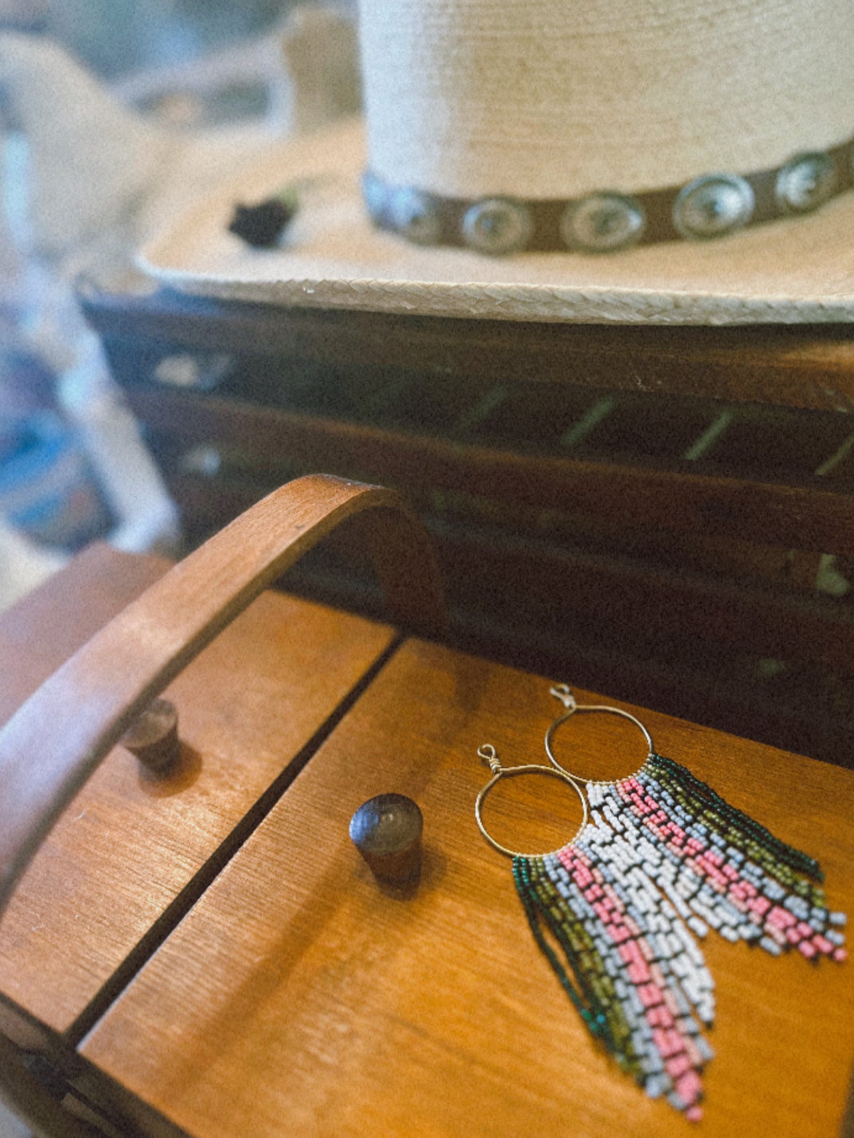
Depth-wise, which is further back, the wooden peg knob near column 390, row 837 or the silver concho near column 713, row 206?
the silver concho
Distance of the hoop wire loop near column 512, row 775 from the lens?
293 millimetres
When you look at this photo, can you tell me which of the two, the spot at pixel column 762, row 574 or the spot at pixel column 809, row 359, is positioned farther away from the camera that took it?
the spot at pixel column 762, row 574
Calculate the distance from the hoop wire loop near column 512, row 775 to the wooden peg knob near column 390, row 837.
52 millimetres
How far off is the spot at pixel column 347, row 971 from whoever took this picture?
257 millimetres
